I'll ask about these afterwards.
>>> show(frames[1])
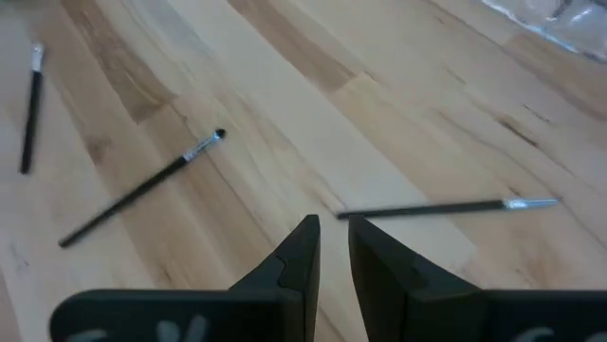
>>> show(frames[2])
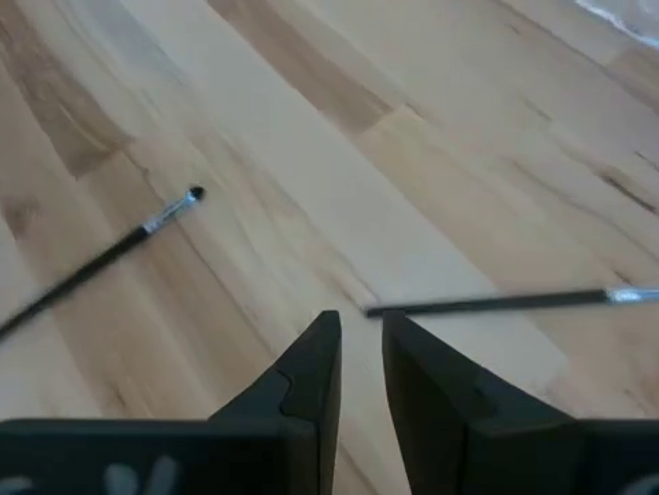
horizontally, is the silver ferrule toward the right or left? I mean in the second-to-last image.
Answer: right
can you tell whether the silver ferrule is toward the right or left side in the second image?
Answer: right
